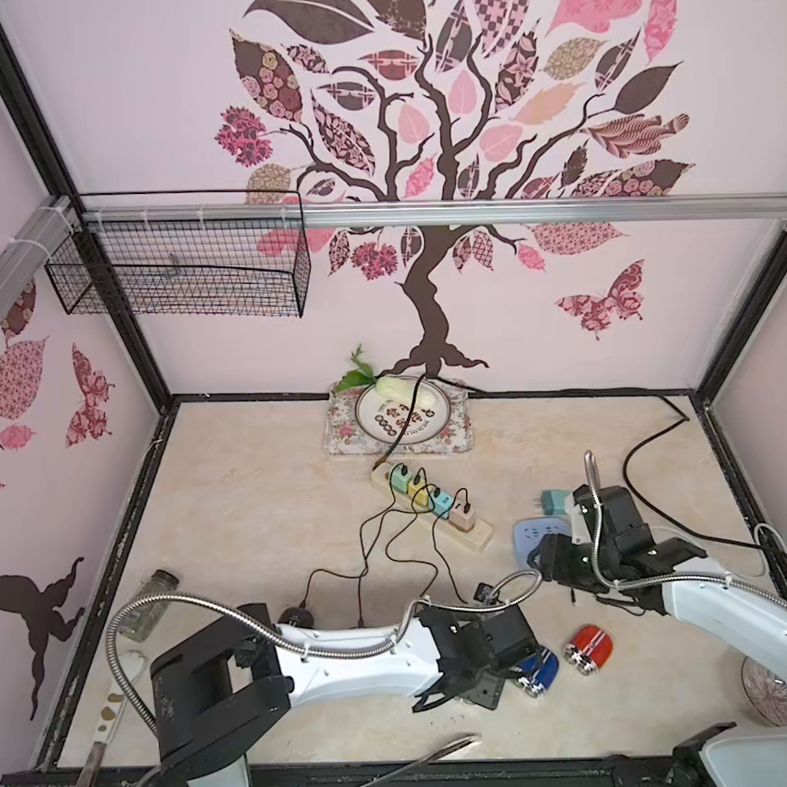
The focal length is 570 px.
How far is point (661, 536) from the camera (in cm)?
101.2
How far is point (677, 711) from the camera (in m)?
0.83
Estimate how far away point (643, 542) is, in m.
0.69
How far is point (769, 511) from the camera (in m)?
1.10
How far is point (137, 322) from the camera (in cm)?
110.8
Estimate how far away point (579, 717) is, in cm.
82.8
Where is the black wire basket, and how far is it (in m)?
(261, 269), 0.809 m
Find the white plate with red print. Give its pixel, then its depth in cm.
(430, 415), 118.4 cm
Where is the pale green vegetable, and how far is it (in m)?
(394, 388), 1.183 m
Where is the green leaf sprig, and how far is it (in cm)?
(363, 375), 120.8 cm
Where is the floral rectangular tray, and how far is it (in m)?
(343, 434), 1.159 m
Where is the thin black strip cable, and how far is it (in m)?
(427, 378), 1.237 m
